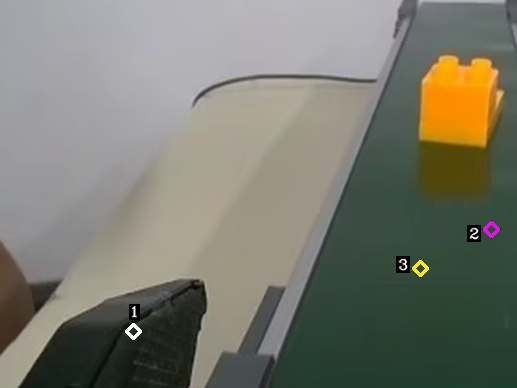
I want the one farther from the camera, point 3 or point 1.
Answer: Point 3.
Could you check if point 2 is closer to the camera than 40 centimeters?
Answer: Yep.
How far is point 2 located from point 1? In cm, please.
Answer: Approximately 15.7 centimeters.
